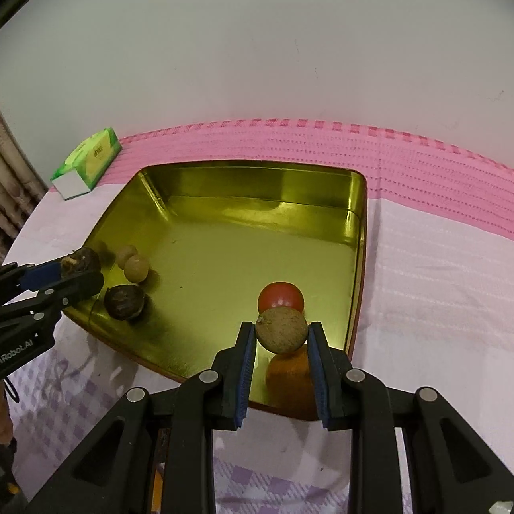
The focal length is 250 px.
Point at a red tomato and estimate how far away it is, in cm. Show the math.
Location: (278, 294)
Edge pixels: (258, 298), (303, 297)
Size in the image = √((303 − 258)² + (298 − 297)²) = 45 px
Physical size ≈ 2.9 cm
Distance = focal length × physical size / size in the image = 250 × 2.9 / 45 = 16.1 cm
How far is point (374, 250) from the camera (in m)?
0.20
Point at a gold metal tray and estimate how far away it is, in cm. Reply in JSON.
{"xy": [221, 231], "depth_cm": 22.6}
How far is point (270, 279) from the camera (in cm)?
19.4
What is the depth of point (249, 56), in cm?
25.1
